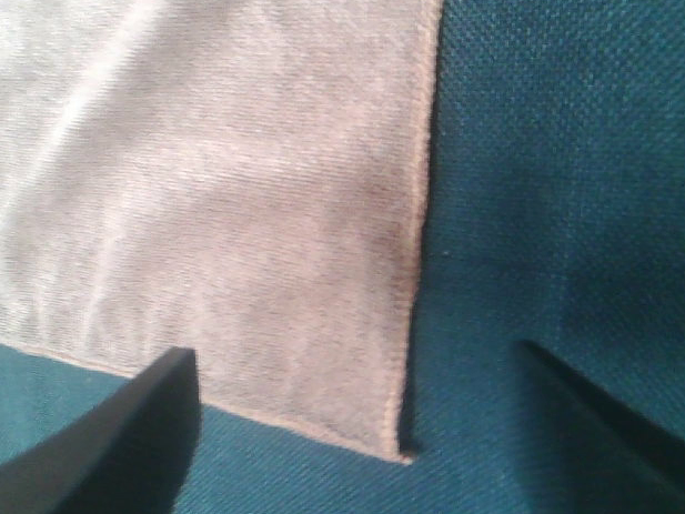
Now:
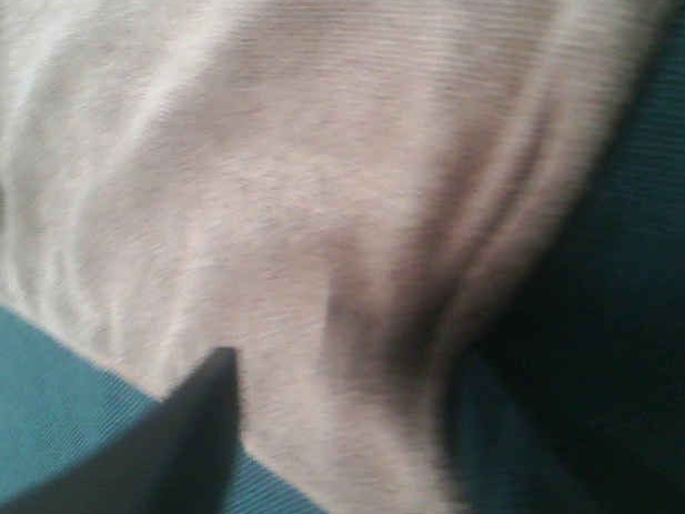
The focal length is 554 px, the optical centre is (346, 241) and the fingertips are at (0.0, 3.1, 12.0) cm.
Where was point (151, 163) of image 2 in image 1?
[69, 164]
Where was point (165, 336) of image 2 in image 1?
[87, 310]
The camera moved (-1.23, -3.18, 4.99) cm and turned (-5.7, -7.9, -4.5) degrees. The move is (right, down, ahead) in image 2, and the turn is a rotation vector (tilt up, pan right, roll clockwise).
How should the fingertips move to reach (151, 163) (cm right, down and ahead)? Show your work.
In image 1: (69, 164)
Lens distortion: small
Without the rotation = (69, 164) rotated by (5.7, 7.9, 4.5) degrees = (163, 95)
Shift in y = 95 - 163 = -68 px
Pixels from centre = 95 - 241 = -146 px
Depth = (focal length * move down - pixels from centre * move ahead) / shift = (554 * (-3.18) - (-146) * 4.99) / (-68) = (-1761.72 - (-728.54)) / (-68) = -1033.18 / (-68) = 15.2 cm
Right of the camera = (x - centre x) * depth / focal length = (151 - 346) * 15.2 / 554 = -5.4 cm
Down from the camera = (y - centre y) * depth / focal length = (163 - 241) * 15.2 / 554 = -2.1 cm
From the fingertips = (right, down, depth) - fingertips = (-5.4, -2.1, 15.2) - (0.0, 3.1, 12.0) = (-5.4, -5.2, 3.2) cm
Would closing now pinch that exact spot? no
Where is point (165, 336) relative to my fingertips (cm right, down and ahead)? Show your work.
In image 1: (87, 310)
Lens distortion: small
Without the rotation = (87, 310) rotated by (5.7, 7.9, 4.5) degrees = (174, 236)
Shift in y = 236 - 336 = -100 px
Pixels from centre = 236 - 241 = -5 px
Depth = (focal length * move down - pixels from centre * move ahead) / shift = (554 * (-3.18) - (-5) * 4.99) / (-100) = (-1761.72 - (-24.95)) / (-100) = -1736.77 / (-100) = 17.4 cm
Right of the camera = (x - centre x) * depth / focal length = (165 - 346) * 17.4 / 554 = -5.7 cm
Down from the camera = (y - centre y) * depth / focal length = (336 - 241) * 17.4 / 554 = 3.0 cm
From the fingertips = (right, down, depth) - fingertips = (-5.7, 3.0, 17.4) - (0.0, 3.1, 12.0) = (-5.7, -0.1, 5.4) cm
Would closing now pinch that exact spot? no
